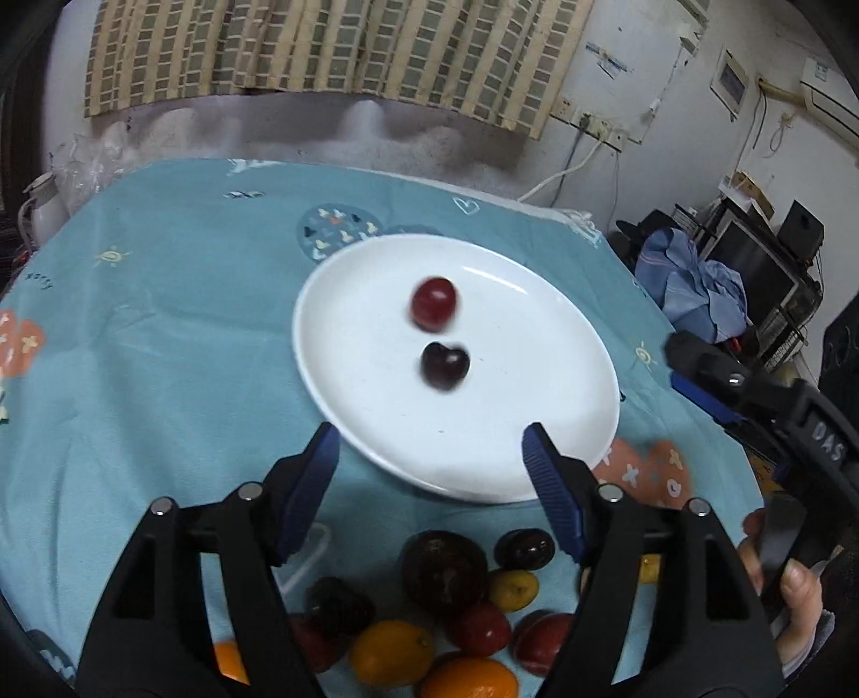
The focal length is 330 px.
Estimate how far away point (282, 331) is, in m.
0.224
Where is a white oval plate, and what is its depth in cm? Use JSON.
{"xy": [375, 407], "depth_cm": 20.0}
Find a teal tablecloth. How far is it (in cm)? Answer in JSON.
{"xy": [160, 333], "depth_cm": 18.5}
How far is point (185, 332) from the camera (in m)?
0.195
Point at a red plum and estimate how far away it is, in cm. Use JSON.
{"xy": [434, 303], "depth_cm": 24.7}
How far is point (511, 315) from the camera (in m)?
0.305
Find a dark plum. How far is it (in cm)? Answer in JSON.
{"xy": [445, 365], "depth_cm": 21.6}
